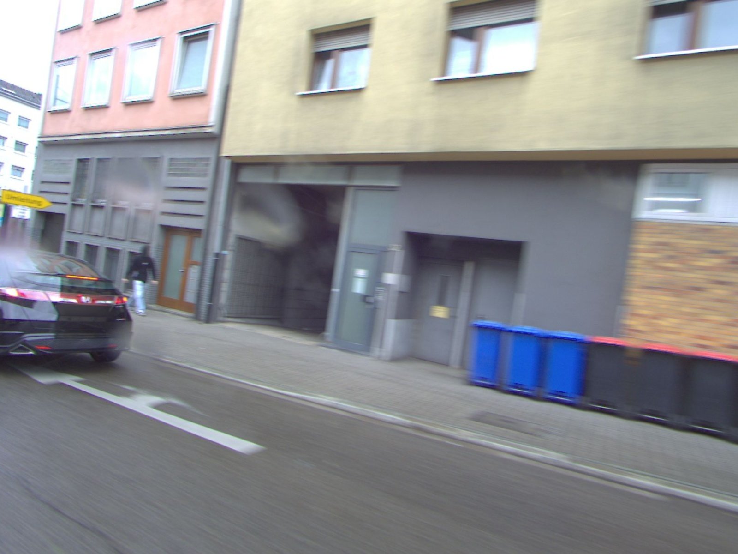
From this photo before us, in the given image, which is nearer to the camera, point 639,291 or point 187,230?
point 639,291

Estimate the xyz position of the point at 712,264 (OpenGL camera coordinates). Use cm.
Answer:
(486, 17, -648)

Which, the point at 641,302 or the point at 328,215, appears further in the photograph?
the point at 328,215

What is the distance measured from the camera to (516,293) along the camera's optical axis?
8608mm

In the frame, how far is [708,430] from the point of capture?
19.5ft

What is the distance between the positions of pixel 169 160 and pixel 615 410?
12458 mm

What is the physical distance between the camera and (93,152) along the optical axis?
600 inches

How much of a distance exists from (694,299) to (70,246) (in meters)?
17.6

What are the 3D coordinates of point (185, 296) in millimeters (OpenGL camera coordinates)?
(-5137, -522, -12714)

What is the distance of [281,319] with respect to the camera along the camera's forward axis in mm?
13783

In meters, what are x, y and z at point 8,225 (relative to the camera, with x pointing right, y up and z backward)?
(-14.44, 1.98, -18.19)

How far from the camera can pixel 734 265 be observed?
20.9 ft

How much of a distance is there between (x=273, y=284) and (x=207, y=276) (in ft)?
6.85

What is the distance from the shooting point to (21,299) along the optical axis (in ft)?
16.7

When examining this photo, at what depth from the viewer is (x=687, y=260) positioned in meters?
6.65

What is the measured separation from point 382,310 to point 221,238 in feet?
16.5

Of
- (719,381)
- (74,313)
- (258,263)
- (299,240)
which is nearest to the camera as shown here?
(74,313)

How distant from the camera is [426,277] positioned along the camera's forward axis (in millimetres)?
9847

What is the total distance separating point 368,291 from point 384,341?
1.20 m

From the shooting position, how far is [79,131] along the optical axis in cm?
1556

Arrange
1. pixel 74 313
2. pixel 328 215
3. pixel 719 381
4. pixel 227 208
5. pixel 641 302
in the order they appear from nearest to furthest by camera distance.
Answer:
pixel 74 313 → pixel 719 381 → pixel 641 302 → pixel 227 208 → pixel 328 215

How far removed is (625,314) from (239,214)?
361 inches

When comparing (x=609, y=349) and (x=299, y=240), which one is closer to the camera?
(x=609, y=349)
